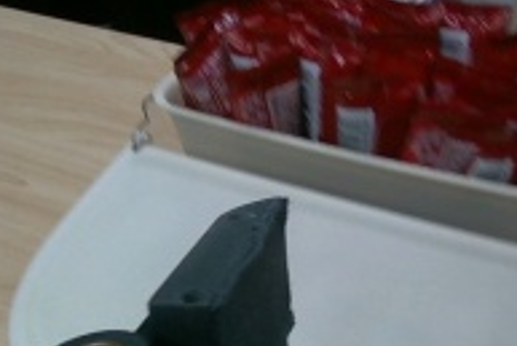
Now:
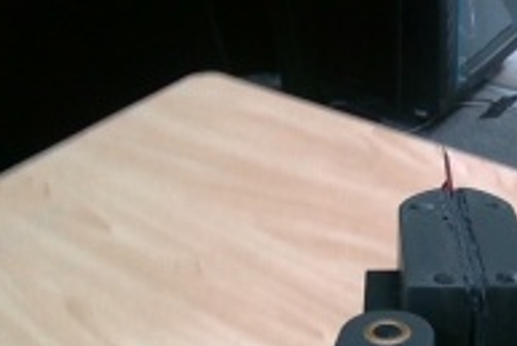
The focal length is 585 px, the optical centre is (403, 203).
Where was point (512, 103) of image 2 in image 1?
hidden
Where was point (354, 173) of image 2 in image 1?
[83, 68]
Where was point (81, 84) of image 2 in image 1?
out of view
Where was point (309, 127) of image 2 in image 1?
[51, 37]
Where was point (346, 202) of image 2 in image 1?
[70, 90]
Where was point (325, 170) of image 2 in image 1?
[58, 68]
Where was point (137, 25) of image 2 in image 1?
out of view
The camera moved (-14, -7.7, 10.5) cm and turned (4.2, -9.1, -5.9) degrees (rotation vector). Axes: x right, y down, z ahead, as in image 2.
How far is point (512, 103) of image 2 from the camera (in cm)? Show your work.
Same point in image 1: hidden, so can't triangulate
Depth ≈ 179.2 cm
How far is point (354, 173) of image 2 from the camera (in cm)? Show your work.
Same point in image 1: (83, 68)
Lens distortion: small
Without the rotation = (83, 68) rotated by (-4.2, 9.1, 5.9) degrees = (210, 95)
Shift in x = 210 − 354 = -144 px
Pixels from centre = 210 − 403 = -193 px
Depth = (focal length × move right − pixels from centre × move ahead) ÷ shift = (585 × (-14) − (-193) × 10.5) ÷ (-144) = (-8190 − (-2026.5)) ÷ (-144) = -6163.5 ÷ (-144) = 42.8 cm
